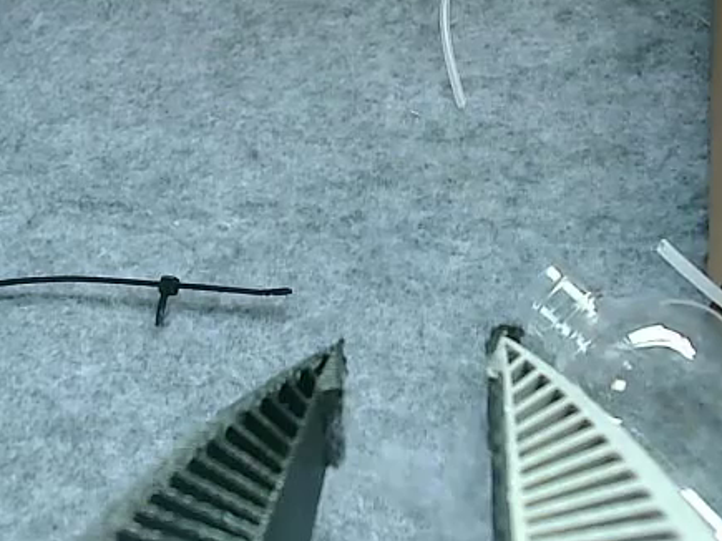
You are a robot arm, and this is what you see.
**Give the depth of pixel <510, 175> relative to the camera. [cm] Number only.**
21.5

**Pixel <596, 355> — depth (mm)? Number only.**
185

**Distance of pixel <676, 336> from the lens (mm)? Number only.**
185

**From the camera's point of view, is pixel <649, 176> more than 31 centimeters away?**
No.

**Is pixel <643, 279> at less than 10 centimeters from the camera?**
No.

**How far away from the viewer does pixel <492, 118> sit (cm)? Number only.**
22.5

